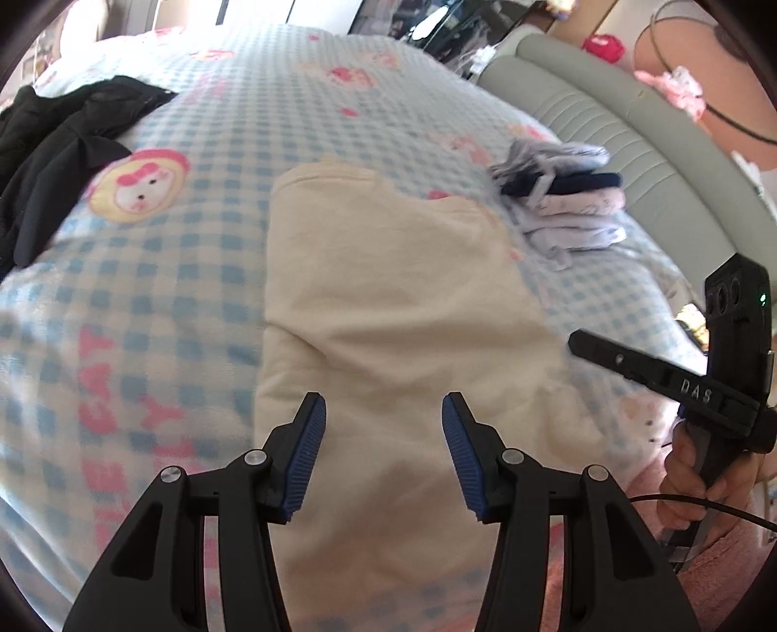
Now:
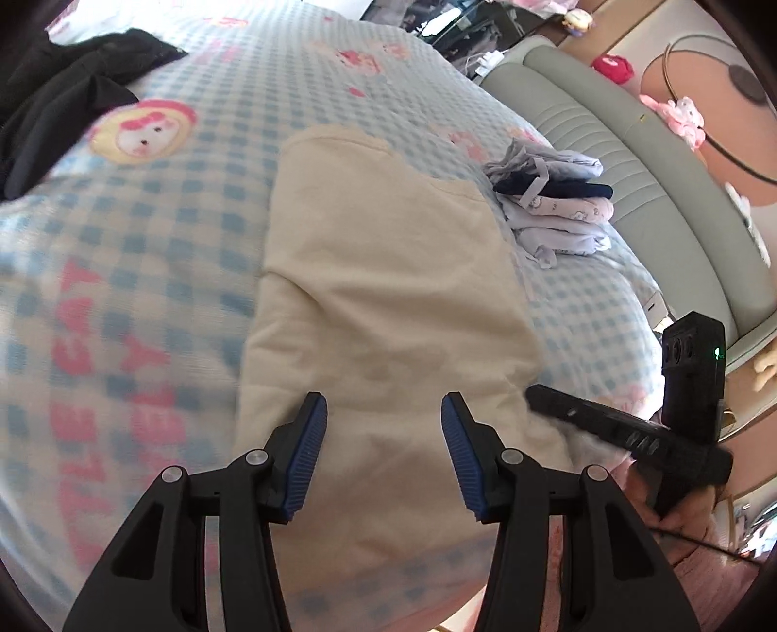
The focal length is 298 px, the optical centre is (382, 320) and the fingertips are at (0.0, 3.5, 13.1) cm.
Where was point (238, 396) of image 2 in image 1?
[251, 443]
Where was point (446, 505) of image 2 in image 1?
[462, 531]
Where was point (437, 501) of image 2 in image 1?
[453, 528]
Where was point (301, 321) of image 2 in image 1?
[305, 370]
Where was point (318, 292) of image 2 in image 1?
[319, 341]
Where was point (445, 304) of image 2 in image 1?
[450, 329]
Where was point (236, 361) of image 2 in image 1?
[247, 411]
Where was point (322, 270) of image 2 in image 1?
[321, 317]
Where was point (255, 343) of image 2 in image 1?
[263, 394]
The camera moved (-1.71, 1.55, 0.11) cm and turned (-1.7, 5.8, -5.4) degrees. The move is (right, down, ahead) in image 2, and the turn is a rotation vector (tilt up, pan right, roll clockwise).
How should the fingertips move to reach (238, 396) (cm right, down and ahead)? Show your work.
Same point in image 1: (251, 443)
Lens distortion: too large to triangulate
Estimated depth ≈ 11.9 cm
Right of the camera ≈ -6.4 cm
Down from the camera ≈ 3.4 cm
Offset = (right, down, depth) - fingertips = (-6.4, 3.4, 11.9) - (0.0, 3.5, 13.1) = (-6.4, -0.1, -1.2) cm
Would closing now pinch that exact spot? no
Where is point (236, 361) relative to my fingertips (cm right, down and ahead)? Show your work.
Same point in image 1: (247, 411)
Lens distortion: too large to triangulate
Estimated depth ≈ 12.6 cm
Right of the camera ≈ -6.8 cm
Down from the camera ≈ 1.9 cm
Offset = (right, down, depth) - fingertips = (-6.8, 1.9, 12.6) - (0.0, 3.5, 13.1) = (-6.8, -1.6, -0.5) cm
Would closing now pinch that exact spot? no
